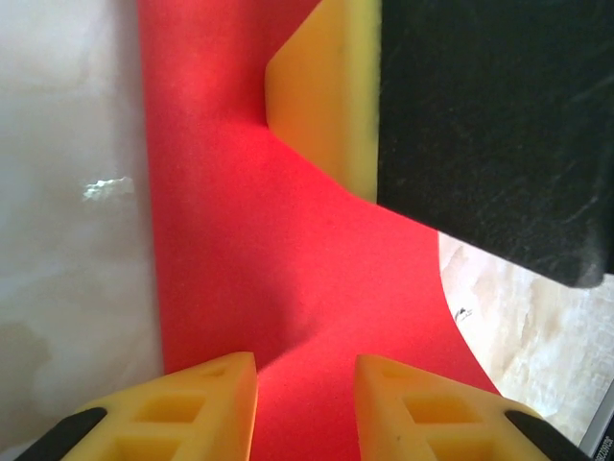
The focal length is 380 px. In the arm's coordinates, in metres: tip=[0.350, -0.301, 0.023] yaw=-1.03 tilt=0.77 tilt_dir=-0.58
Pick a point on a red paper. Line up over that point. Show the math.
Red paper: at (282, 268)
Spot straight below the gripper: (279, 357)
Gap right in the picture ≈ 0.000 m
Gap up in the picture ≈ 0.026 m
Picture right, in the arm's axes = (cos(yaw), sin(yaw)) = (cos(-1.03), sin(-1.03)) = (0.515, -0.857)
Picture up, in the arm's axes = (-sin(yaw), cos(yaw)) = (0.857, 0.515)
Move = gap right × picture right + gap up × picture up = 0.000 × (0.515, -0.857) + 0.026 × (0.857, 0.515) = (0.022, 0.013) m
New position = tip + move = (0.350, -0.301) + (0.022, 0.013) = (0.372, -0.288) m
Distance to move = √(0.022² + 0.013²) = 0.026 m
Lined up already (within 0.02 m)? 0.026 ≥ 0.02, so no
